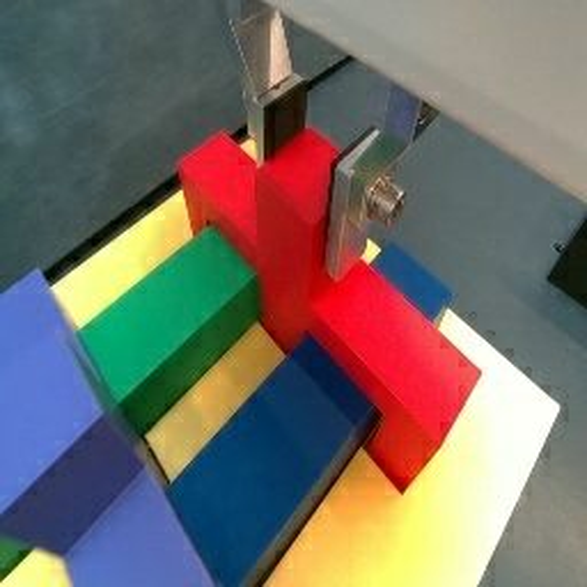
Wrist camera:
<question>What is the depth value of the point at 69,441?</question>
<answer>Approximately 9.0 centimetres</answer>
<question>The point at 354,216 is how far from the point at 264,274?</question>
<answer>Approximately 6.1 centimetres</answer>
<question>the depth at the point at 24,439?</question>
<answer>Approximately 9.1 centimetres</answer>
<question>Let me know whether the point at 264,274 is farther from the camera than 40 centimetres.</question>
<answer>Nope</answer>
